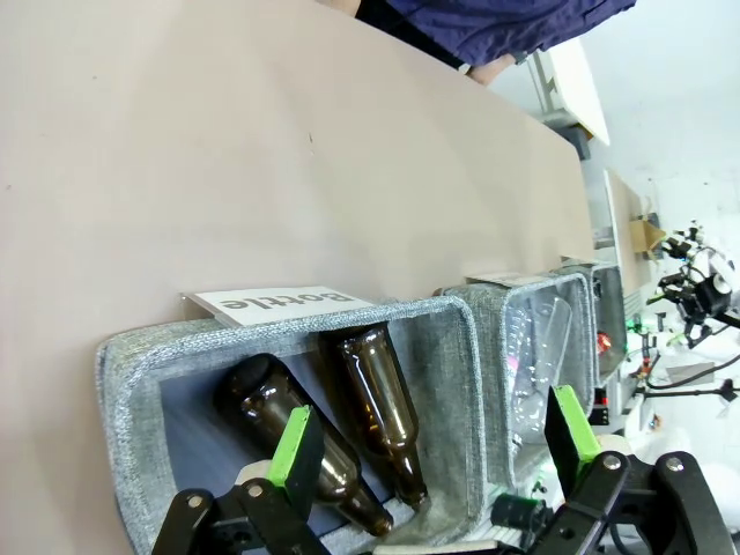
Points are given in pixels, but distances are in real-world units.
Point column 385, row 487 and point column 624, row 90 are 412cm apart.
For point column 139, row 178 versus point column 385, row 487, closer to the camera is point column 139, row 178.
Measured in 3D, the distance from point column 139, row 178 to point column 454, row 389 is 30cm.
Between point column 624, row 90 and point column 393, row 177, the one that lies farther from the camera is point column 624, row 90.
